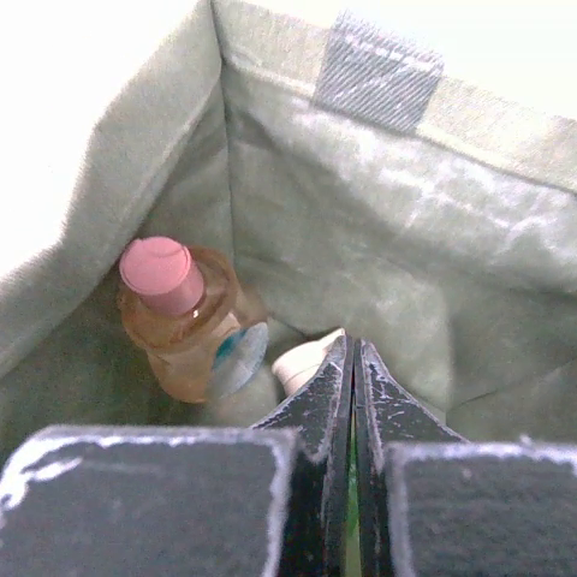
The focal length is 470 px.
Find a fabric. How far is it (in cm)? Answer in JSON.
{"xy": [430, 227], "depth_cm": 22.1}
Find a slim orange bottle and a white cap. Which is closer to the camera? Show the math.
Slim orange bottle: at (185, 307), depth: about 23.8 cm
White cap: at (297, 366), depth: about 35.1 cm
Depths: 23.8 < 35.1
Closer to the camera: slim orange bottle
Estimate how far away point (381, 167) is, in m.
0.200
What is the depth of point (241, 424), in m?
0.378
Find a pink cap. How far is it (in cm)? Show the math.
Location: (159, 269)
Endpoints: (140, 297), (187, 249)
Span in pixels = sqrt((187 - 140)^2 + (297 - 249)^2) = 67 px
Actual span: about 3.0 cm
Depth = focal length * actual span / span in pixels = 470 * 3.0 / 67 = 21.0 cm
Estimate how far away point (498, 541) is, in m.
0.030
